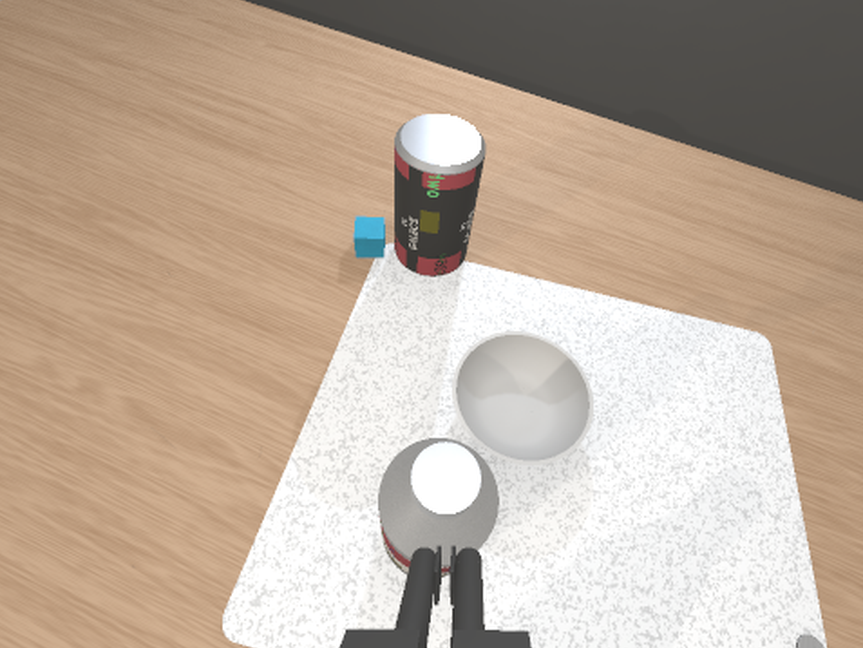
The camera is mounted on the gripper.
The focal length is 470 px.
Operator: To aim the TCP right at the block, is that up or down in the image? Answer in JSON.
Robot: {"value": "up"}
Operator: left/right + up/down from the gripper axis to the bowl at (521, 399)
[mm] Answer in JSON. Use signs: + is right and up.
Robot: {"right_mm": 47, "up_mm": 18}
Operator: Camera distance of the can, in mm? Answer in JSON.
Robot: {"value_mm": 334}
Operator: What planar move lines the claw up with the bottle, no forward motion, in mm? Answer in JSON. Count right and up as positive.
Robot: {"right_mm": -4, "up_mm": 10}
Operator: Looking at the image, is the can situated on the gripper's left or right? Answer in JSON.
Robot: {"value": "left"}
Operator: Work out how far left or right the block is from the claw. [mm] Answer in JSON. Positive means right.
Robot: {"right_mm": -79}
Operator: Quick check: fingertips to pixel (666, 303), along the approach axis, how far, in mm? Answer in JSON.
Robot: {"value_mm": 275}
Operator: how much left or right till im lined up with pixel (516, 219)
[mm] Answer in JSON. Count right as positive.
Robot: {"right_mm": 54}
